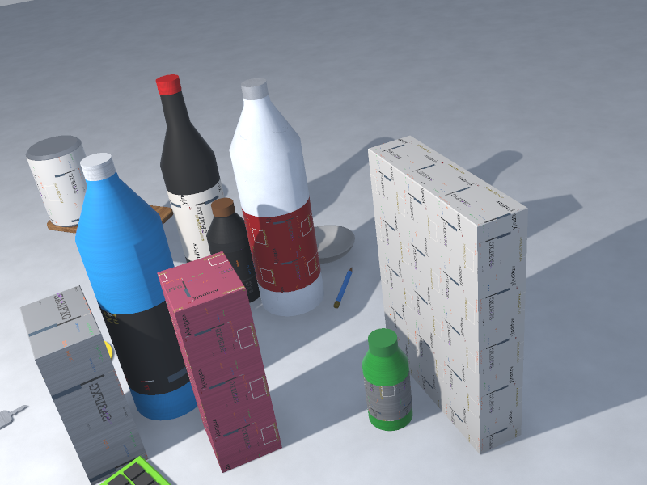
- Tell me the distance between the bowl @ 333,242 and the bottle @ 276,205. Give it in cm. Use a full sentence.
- In the real scene, the bowl @ 333,242 and the bottle @ 276,205 are separated by 24.0 cm, point to point.
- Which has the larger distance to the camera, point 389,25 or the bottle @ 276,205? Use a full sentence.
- Between point 389,25 and the bottle @ 276,205, the object deeper in the scene is point 389,25.
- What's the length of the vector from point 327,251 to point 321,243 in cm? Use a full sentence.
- The straight-line distance between point 327,251 and point 321,243 is 2.5 cm.
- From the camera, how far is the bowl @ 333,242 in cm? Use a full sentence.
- The bowl @ 333,242 is at a depth of 108.2 cm.
